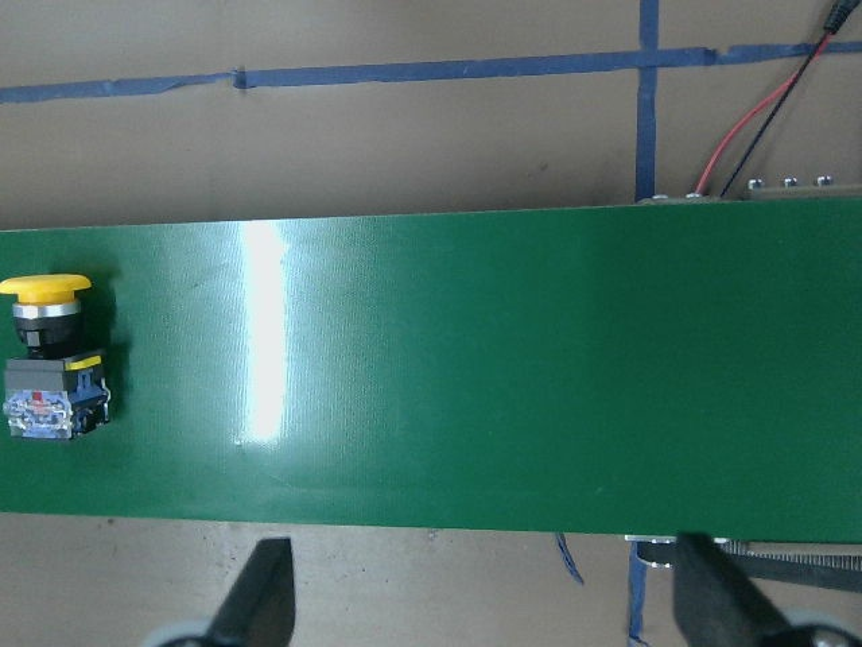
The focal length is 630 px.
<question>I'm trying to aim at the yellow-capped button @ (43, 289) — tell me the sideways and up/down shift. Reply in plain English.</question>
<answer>That's 202 millimetres left and 58 millimetres up.</answer>
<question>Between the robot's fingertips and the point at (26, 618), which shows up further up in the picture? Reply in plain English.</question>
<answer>In the picture, the robot's fingertips appear further up.</answer>
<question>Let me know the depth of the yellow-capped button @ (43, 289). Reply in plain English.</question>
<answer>I'd estimate 304 millimetres.</answer>
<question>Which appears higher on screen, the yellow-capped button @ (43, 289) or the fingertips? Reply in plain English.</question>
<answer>The yellow-capped button @ (43, 289) is higher in the 2D image.</answer>
